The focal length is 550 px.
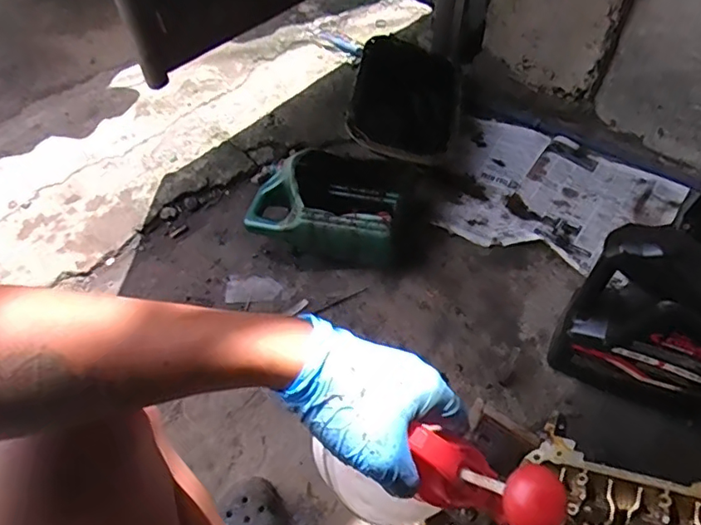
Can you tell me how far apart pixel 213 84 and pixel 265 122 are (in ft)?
0.662

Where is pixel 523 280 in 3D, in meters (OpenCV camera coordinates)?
(0.295, 0.030, 0.935)

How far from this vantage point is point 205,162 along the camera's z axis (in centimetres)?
115.9

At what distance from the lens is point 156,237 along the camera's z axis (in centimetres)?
103.9

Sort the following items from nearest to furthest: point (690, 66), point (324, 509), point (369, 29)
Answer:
point (324, 509) → point (690, 66) → point (369, 29)

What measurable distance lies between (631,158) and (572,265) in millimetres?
322

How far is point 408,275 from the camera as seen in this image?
0.955 m

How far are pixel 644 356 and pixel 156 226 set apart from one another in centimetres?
85.0

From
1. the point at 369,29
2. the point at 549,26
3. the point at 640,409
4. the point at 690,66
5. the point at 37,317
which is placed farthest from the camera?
the point at 369,29

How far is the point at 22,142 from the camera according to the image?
3.796 ft

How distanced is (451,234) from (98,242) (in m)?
0.656

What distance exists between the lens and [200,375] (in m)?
0.292

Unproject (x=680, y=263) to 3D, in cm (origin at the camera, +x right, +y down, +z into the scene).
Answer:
(36.7, 0.1, 60.9)

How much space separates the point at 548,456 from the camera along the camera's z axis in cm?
65.7

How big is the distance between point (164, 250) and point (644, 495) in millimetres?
840

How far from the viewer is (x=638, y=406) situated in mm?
807

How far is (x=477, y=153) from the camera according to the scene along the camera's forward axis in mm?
1130

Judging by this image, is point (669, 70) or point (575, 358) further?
point (669, 70)

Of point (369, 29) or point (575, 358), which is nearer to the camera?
point (575, 358)

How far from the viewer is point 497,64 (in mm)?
1164

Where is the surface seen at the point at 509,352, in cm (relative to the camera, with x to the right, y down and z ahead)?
(24.6, 14.0, 85.0)

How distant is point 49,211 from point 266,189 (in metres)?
0.466

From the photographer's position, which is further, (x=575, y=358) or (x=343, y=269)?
(x=343, y=269)
